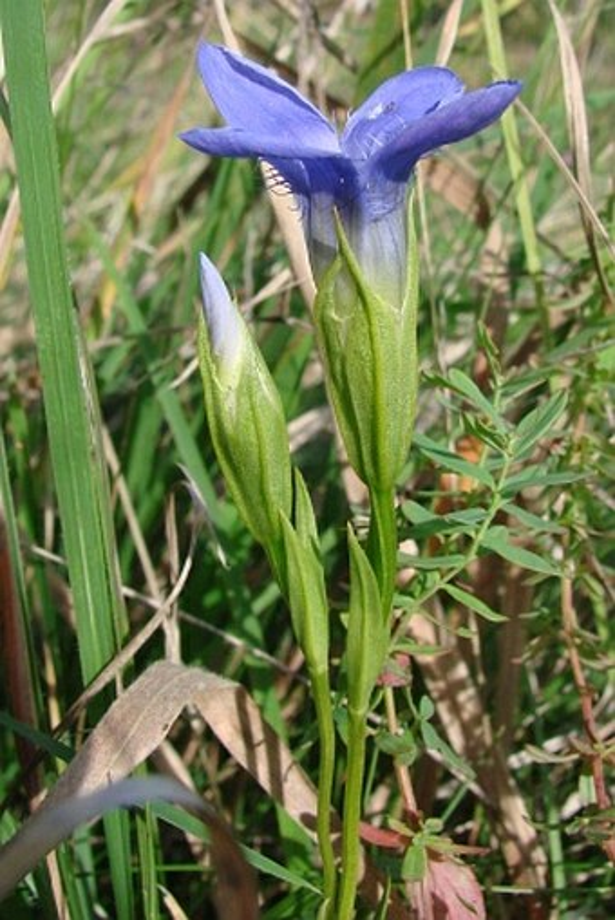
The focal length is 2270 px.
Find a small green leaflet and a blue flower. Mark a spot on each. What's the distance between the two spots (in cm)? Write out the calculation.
Small green leaflet: pixel (453, 461), depth ≈ 28.6 cm
Blue flower: pixel (344, 156), depth ≈ 24.1 cm
Offset across the image ≈ 3.6 cm
Depth offset = 28.6 − 24.1 = 4.5 cm
Distance = √(offset across the image² + depth offset²) = √(3.6² + 4.5²) = 5.8 cm
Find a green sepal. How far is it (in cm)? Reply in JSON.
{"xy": [369, 364], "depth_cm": 24.2}
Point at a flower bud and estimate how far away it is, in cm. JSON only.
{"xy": [243, 416], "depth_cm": 25.1}
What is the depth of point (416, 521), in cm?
28.6
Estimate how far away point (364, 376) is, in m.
0.243
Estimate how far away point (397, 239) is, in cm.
24.5
